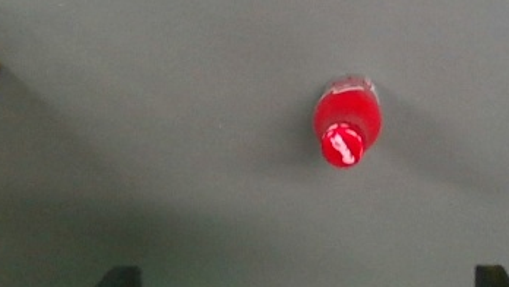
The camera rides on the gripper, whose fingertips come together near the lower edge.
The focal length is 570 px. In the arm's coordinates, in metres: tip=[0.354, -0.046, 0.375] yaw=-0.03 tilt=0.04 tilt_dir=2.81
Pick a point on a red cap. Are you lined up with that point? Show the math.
Red cap: pixel (341, 141)
Where the gripper would land: (334, 129)
Error right in the image ~ 0.004 m
Error up in the image ~ -0.007 m
Image right, in the arm's axes = (cos(yaw), sin(yaw)) = (cos(-0.03), sin(-0.03)) = (1.000, -0.030)
Image up, in the arm's axes = (-sin(yaw), cos(yaw)) = (0.030, 1.000)
Move = error right * image right + error up * image up = 0.004 * (1.000, -0.030) + (-0.007) * (0.030, 1.000) = (0.004, -0.007) m
New position = tip + move = (0.354, -0.046) + (0.004, -0.007) = (0.358, -0.053) m
Distance to move = sqrt(0.004**2 + (-0.007)**2) = 0.008 m
Lined up (within 0.02 m)? 0.008 < 0.02, so yes
